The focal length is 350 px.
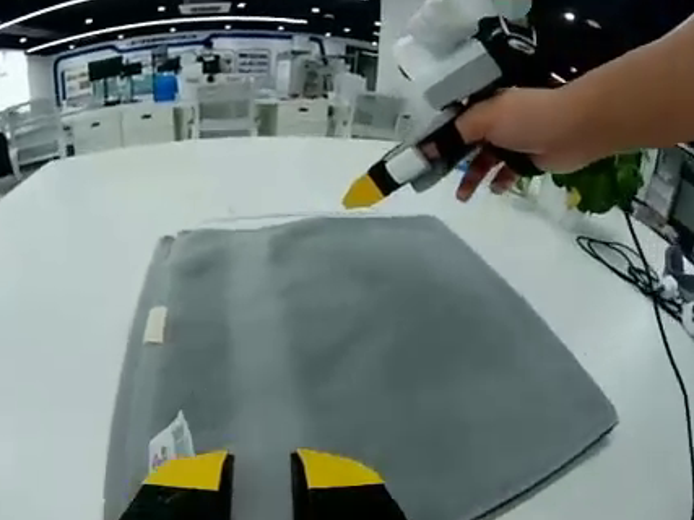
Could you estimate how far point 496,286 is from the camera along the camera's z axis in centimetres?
36.9

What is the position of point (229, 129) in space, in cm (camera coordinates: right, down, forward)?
(-83.5, -100.7, 236.5)

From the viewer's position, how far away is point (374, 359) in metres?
0.242

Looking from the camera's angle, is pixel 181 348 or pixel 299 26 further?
pixel 299 26

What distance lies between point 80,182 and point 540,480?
804 millimetres

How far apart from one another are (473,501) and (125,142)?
9.006ft

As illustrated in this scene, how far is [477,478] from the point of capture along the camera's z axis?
16.6 centimetres

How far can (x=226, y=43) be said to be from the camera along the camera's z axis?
17.507 ft

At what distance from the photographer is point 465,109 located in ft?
0.755

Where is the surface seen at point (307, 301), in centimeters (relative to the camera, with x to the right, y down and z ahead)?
(-3.3, 3.5, 29.0)

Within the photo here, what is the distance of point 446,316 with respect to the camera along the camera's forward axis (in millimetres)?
302

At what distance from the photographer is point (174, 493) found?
0.215 ft

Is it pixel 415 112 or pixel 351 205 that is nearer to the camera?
pixel 351 205

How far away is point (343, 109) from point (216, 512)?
2.932 meters

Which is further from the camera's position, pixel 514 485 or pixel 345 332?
pixel 345 332

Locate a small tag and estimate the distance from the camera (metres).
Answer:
(156, 327), 0.231 metres

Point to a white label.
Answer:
[169, 441]

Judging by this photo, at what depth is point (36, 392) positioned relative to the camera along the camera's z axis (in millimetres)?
149

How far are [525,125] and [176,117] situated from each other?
2.634 metres
